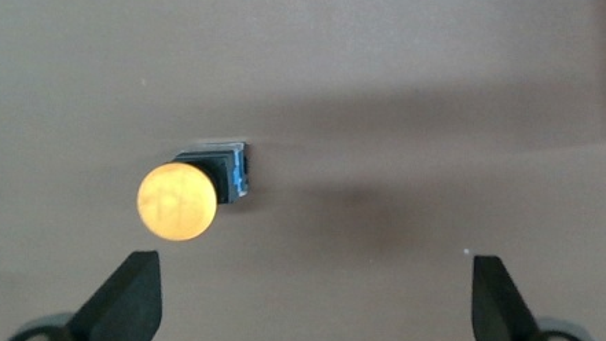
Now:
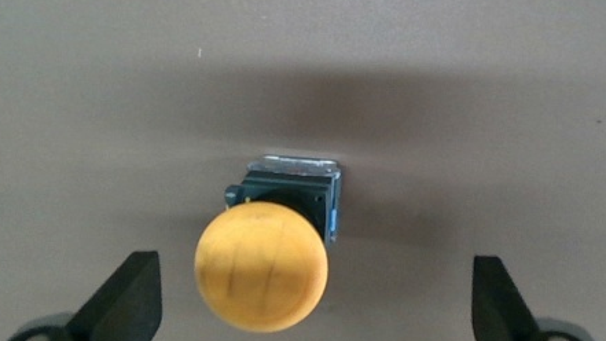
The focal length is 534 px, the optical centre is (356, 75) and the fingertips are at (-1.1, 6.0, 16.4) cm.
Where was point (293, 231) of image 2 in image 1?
[191, 177]
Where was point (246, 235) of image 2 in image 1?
[164, 182]
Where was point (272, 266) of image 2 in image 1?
[181, 198]
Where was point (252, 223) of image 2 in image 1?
[166, 174]
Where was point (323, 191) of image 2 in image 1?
[225, 158]
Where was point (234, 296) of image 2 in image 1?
[162, 219]
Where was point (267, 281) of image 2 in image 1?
[179, 207]
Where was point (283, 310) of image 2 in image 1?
[191, 224]
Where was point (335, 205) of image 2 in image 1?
[237, 168]
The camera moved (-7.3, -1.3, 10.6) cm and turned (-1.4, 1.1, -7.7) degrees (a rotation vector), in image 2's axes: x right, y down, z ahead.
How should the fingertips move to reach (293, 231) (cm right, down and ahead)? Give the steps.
Match in image 1: (191, 177)
Lens distortion: small
With the camera's turn undone = (191, 177) rotated by (1.4, -1.1, 7.7) degrees = (169, 140)
Disparity in x = 169 - 293 = -124 px
Pixels from centre = 169 - 356 = -187 px
Depth = (focal length * move right - pixels from centre * move ahead) / disparity = (534 * (-7.3) - (-187) * 10.6) / (-124) = (-3898.2 - (-1982.2)) / (-124) = -1916 / (-124) = 15.5 cm
Right of the camera = (x - centre x) * depth / focal length = (293 - 356) * 15.5 / 534 = -1.8 cm
Down from the camera = (y - centre y) * depth / focal length = (231 - 75) * 15.5 / 534 = 4.5 cm
From the fingertips = (right, down, depth) - fingertips = (-1.8, 4.5, 15.5) - (-1.1, 6.0, 16.4) = (-0.7, -1.5, -0.9) cm
Between the fingers? maybe
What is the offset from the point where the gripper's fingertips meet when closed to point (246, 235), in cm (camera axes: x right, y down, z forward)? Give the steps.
Match in image 1: (164, 182)
Lens distortion: small
With the camera's turn undone = (164, 182) rotated by (1.4, -1.1, 7.7) degrees = (141, 142)
Disparity in x = 141 - 246 = -105 px
Pixels from centre = 141 - 356 = -215 px
Depth = (focal length * move right - pixels from centre * move ahead) / disparity = (534 * (-7.3) - (-215) * 10.6) / (-105) = (-3898.2 - (-2279)) / (-105) = -1619.2 / (-105) = 15.4 cm
Right of the camera = (x - centre x) * depth / focal length = (246 - 356) * 15.4 / 534 = -3.2 cm
Down from the camera = (y - centre y) * depth / focal length = (235 - 75) * 15.4 / 534 = 4.6 cm
From the fingertips = (right, down, depth) - fingertips = (-3.2, 4.6, 15.4) - (-1.1, 6.0, 16.4) = (-2.1, -1.4, -1.0) cm
Between the fingers? maybe
